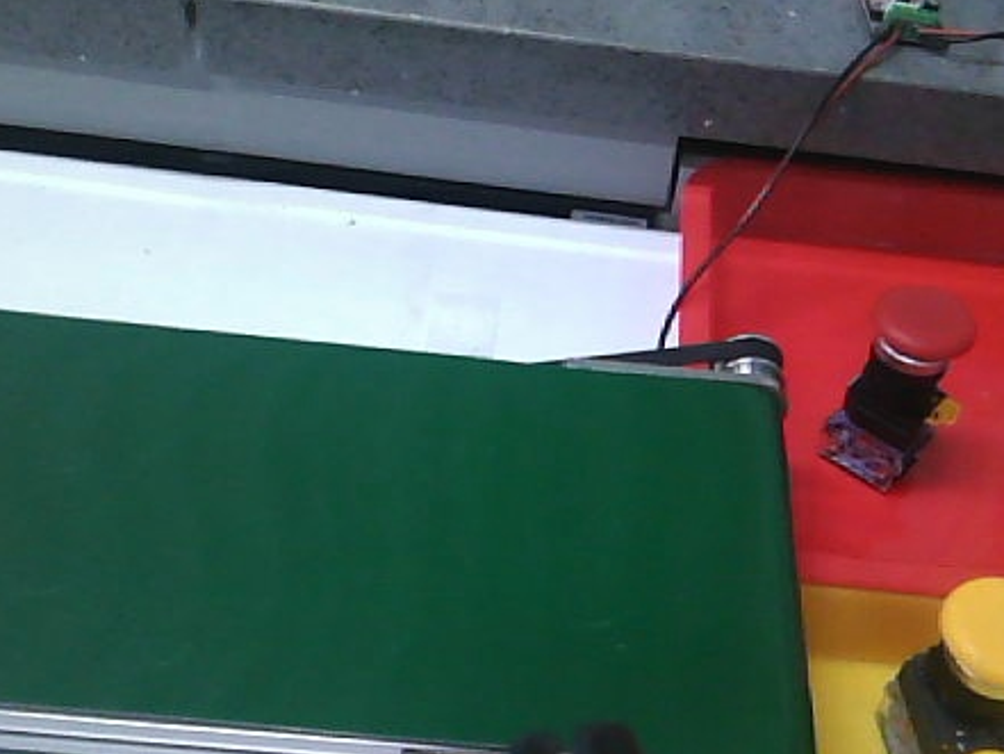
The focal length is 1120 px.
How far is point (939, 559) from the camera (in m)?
0.43
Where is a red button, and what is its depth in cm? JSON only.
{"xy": [925, 322], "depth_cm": 40.4}
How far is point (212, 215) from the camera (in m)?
0.54
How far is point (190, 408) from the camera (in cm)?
36.1
